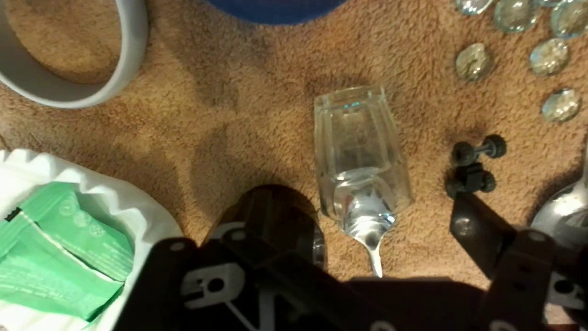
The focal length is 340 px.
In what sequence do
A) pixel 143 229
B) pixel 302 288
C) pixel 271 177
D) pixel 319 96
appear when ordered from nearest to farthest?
pixel 302 288 → pixel 143 229 → pixel 319 96 → pixel 271 177

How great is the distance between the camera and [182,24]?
0.18 metres

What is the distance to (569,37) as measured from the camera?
0.546 feet

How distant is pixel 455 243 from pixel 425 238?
0.066ft

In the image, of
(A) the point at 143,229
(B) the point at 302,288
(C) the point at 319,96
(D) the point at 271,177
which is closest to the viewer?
(B) the point at 302,288

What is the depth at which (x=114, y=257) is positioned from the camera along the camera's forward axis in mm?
219

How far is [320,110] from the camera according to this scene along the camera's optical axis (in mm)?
181

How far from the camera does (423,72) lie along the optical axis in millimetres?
179

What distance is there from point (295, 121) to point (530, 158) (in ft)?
0.45

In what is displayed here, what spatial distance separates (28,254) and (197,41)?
0.16 meters

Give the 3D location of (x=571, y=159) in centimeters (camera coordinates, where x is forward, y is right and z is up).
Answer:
(19.3, 15.8, 0.4)

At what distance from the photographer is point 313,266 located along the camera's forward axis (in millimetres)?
92

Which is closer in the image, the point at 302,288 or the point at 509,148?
the point at 302,288

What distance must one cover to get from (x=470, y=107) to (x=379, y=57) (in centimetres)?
5.8

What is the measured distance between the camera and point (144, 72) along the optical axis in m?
0.20

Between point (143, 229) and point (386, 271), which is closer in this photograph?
point (143, 229)

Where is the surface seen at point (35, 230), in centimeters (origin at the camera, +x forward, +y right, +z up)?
(20.4, -15.7, -3.8)

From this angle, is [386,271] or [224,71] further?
[386,271]

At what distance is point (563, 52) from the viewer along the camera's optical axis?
170mm

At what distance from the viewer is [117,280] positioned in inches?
8.76

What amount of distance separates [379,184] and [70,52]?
0.624ft

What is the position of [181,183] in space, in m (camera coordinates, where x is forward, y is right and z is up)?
(0.221, -0.075, -0.011)

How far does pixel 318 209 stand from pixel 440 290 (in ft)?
0.43
